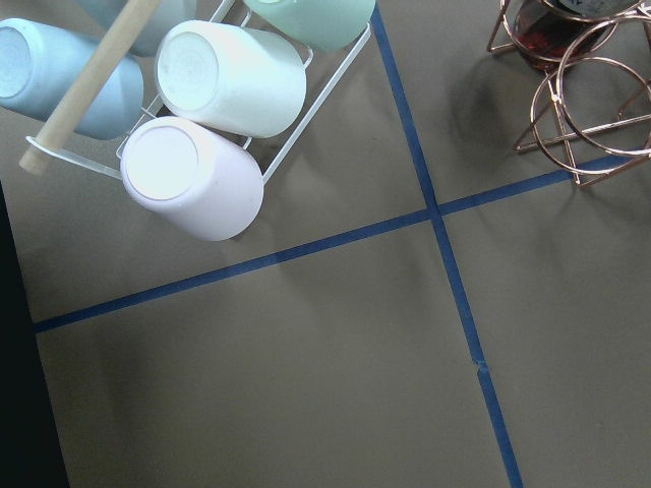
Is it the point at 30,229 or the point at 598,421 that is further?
the point at 30,229

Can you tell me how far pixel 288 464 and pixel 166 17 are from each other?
1.218 feet

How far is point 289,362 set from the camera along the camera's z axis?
0.421m

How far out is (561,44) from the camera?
353 millimetres

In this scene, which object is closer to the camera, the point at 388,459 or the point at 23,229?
the point at 388,459

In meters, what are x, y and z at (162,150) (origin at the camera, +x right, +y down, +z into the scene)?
(-0.094, -0.055, 0.271)

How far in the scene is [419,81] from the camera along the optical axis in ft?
1.367

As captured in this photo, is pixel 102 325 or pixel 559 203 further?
pixel 102 325

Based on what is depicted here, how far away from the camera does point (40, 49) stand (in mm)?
283

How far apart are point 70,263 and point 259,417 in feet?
0.766

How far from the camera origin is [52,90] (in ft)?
0.964

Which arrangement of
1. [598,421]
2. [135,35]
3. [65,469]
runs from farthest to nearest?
[65,469] → [598,421] → [135,35]

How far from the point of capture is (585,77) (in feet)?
1.304

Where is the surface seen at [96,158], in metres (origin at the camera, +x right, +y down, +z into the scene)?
(-0.222, -0.086, 0.456)

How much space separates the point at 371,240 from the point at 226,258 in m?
0.134

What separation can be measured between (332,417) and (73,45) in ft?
1.125

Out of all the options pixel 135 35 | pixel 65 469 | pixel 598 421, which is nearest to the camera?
pixel 135 35

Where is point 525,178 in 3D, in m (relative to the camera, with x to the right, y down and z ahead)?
(0.168, -0.058, 0.400)

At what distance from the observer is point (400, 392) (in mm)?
405

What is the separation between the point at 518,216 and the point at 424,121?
114mm

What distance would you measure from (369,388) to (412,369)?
0.041 m

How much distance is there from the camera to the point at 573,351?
1.270 ft

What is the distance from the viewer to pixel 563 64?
0.959ft
